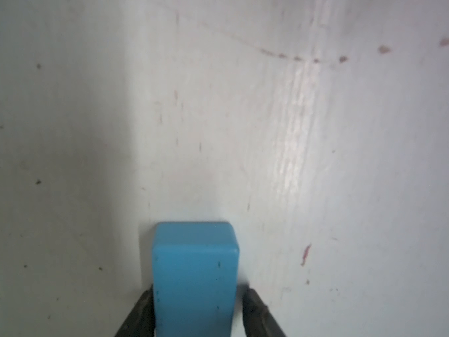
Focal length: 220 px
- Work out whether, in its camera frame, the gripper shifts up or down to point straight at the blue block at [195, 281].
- Move up in the image.
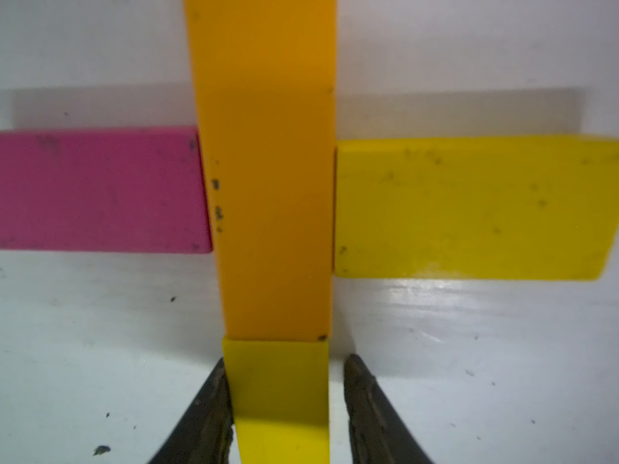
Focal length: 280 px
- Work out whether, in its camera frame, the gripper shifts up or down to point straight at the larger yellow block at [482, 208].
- Move up in the image.
